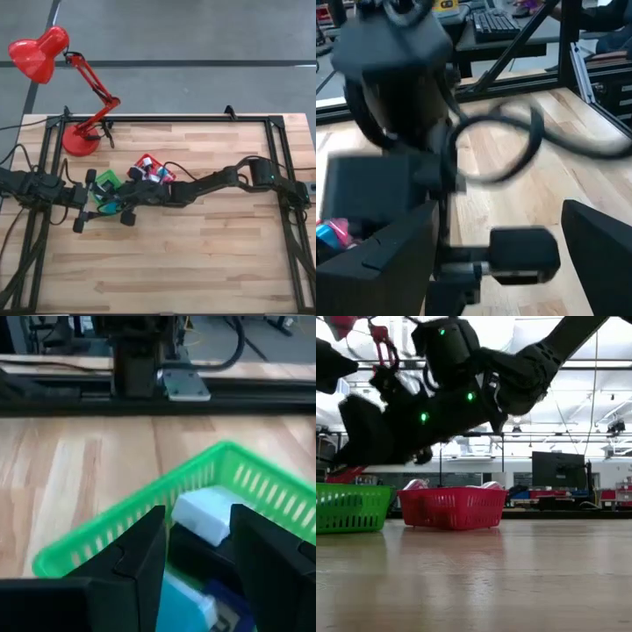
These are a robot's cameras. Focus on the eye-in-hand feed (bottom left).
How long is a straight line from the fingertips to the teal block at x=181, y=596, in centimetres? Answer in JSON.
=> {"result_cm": 5.1}
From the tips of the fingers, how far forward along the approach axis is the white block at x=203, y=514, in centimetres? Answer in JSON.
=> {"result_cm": 5.1}
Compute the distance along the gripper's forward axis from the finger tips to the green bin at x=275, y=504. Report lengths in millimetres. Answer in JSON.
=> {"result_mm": 88}
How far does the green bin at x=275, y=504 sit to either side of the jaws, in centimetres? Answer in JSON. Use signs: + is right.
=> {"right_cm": 5.9}
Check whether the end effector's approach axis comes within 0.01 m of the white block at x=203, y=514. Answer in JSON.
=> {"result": false}
